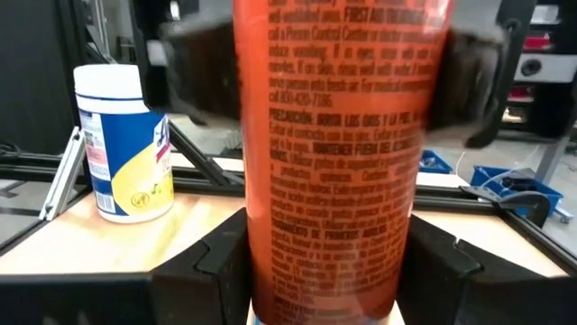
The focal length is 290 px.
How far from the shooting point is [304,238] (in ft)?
0.221

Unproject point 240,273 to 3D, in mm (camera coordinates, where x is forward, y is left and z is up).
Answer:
(74, 13, -27)

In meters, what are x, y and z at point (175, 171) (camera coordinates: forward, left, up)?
(0.548, 0.215, -0.014)

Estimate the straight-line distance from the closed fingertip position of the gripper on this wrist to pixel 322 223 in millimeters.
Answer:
44

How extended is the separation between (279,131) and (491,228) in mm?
551

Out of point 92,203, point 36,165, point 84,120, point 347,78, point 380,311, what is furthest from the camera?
point 36,165

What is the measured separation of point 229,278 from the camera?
6.6 centimetres

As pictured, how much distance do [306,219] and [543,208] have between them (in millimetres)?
639

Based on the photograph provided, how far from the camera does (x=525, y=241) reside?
1.498 feet

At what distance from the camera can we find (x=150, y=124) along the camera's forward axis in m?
0.385

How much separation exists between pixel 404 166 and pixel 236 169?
0.547 meters

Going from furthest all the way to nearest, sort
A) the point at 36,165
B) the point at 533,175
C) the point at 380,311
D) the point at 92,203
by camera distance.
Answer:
the point at 533,175 > the point at 36,165 > the point at 92,203 > the point at 380,311

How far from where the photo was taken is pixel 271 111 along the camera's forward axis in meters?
0.062

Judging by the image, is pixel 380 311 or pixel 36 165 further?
pixel 36 165

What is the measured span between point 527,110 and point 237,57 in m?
0.126

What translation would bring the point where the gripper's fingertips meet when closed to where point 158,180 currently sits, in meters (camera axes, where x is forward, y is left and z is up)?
(0.313, 0.202, -0.004)

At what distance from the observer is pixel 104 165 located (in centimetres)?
38.3

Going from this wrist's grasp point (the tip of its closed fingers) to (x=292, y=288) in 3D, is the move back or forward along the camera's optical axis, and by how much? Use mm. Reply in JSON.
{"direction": "back", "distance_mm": 37}

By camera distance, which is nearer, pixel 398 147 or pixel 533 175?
pixel 398 147

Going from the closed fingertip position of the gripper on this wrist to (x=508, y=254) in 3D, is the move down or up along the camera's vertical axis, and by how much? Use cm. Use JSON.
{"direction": "down", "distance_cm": 11.2}

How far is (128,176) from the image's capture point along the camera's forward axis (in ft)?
1.288

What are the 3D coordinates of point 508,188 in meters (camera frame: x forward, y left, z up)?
(2.474, -1.861, -0.203)

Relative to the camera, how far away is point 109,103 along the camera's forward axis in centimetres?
35.1

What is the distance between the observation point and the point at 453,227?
1.573 feet

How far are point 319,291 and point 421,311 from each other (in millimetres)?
27

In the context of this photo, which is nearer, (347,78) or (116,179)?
(347,78)

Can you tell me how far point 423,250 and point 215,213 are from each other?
0.424 meters
